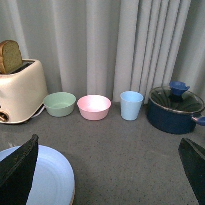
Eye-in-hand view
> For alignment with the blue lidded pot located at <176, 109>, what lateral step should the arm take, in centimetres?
Right: 22.6 centimetres
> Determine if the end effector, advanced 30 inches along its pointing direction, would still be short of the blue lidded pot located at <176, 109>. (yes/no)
No
